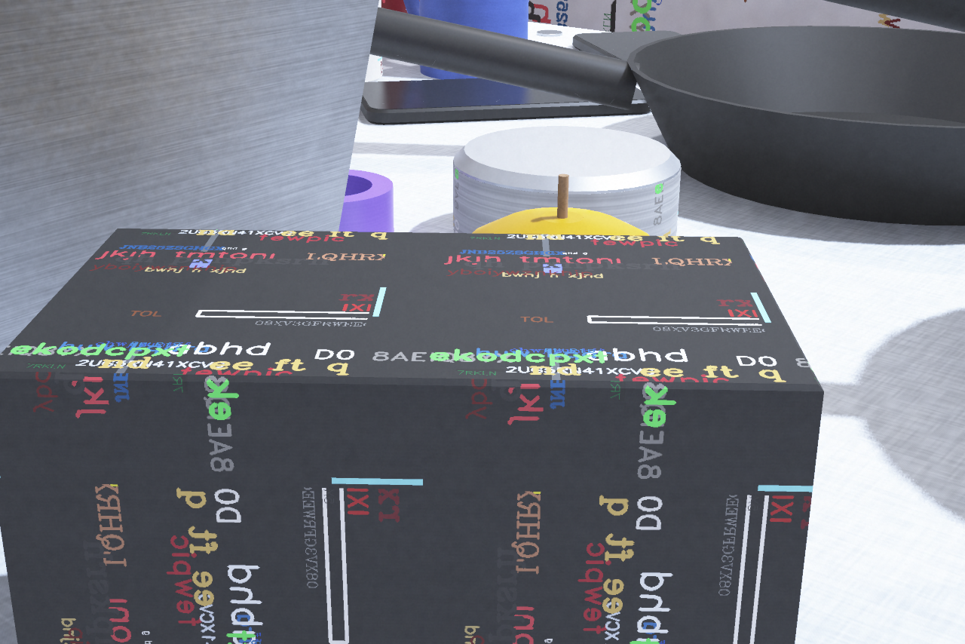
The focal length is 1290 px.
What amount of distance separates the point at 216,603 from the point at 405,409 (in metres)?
0.046

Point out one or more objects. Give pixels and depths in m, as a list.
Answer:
- can (592, 164): 0.464 m
- coin (549, 33): 0.932 m

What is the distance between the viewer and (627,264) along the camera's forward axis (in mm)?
239

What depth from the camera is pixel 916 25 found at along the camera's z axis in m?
0.950

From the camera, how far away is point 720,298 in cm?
22.3

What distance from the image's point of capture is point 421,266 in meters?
0.237

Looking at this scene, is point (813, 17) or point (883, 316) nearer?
point (883, 316)

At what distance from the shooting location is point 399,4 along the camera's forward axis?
34.36 inches

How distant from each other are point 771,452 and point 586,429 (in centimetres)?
2.8

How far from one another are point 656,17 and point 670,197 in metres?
0.652

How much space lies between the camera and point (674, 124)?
56.0 cm

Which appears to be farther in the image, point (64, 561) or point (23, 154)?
point (23, 154)

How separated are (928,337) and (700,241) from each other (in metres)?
0.185

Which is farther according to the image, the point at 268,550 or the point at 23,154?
the point at 23,154

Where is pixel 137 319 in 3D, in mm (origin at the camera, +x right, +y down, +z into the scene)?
(-56, 0, 211)

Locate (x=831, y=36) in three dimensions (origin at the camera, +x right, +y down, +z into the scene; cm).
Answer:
(18.8, -15.4, 69.6)

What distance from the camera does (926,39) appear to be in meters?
0.686

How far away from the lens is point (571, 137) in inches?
19.72
